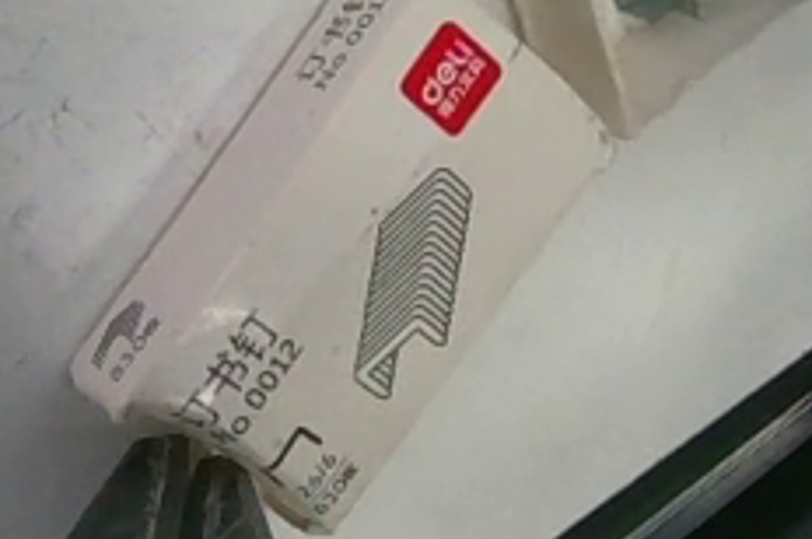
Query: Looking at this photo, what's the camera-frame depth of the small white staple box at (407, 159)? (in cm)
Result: 13.2 centimetres
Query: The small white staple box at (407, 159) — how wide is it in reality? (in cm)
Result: 3.1 centimetres
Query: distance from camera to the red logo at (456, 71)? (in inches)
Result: 5.2 inches
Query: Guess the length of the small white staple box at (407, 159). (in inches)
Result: 1.9 inches
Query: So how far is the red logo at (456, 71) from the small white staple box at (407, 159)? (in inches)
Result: 0.4 inches
